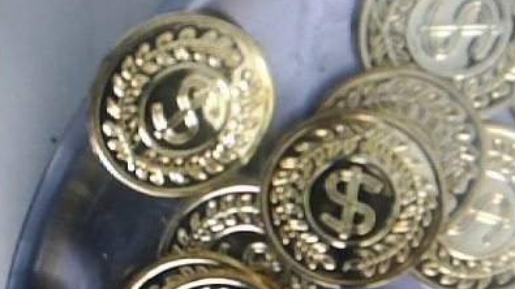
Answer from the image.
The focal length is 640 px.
- If the dollar sign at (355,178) were pushed a little toward the right edge of the frame, would it get farther from the centre?
- Yes
- From the camera, which is not to the left of the other, the gold coin at (181,94) or the dollar sign?
- The dollar sign
- Going from the bottom of the image toward the top, which do you get to later: the dollar sign or the gold coin at (181,94)?
- The gold coin
